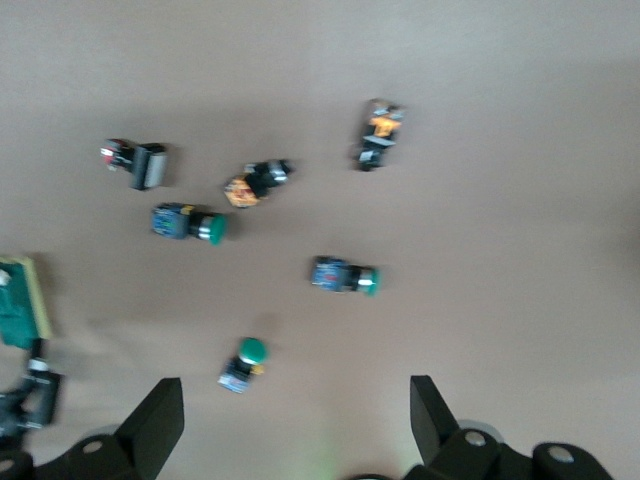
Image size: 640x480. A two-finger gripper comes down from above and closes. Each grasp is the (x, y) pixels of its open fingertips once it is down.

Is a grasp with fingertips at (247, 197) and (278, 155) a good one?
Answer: No

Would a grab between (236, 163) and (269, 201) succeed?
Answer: Yes

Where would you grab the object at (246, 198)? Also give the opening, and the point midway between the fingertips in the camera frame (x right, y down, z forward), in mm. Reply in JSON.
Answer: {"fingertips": [[242, 157], [275, 197]], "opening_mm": 59, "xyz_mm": [-72, -74, 445]}

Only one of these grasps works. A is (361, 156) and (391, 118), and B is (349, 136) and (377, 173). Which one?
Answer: B

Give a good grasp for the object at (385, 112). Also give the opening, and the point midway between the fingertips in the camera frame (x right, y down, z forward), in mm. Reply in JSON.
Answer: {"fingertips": [[353, 130], [397, 144]], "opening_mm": 51, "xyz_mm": [59, -115, 426]}

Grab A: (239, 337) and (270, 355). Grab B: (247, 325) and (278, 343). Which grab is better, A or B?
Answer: A

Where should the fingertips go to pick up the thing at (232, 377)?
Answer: [[220, 350], [270, 377]]

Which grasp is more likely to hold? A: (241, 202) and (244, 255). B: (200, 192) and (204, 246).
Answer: B

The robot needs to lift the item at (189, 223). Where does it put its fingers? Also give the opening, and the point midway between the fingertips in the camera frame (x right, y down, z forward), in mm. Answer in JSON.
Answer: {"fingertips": [[191, 240], [193, 197]], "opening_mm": 55, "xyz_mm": [-156, -26, 464]}

